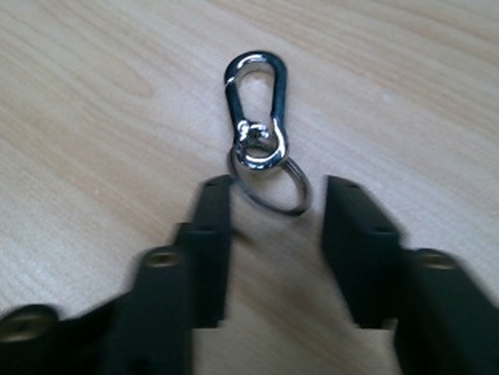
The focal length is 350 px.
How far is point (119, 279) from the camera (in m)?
0.11
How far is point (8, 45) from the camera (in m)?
0.14
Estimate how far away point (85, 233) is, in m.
0.11
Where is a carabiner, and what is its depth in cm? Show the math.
Position in the image: (258, 60)
Edges: (229, 110), (283, 110)
Apparent span = 283 - 229 = 54 px
Actual span ~ 1.9 cm
Distance from the camera = focal length * actual span / apparent span = 350 * 1.9 / 54 = 12.3 cm
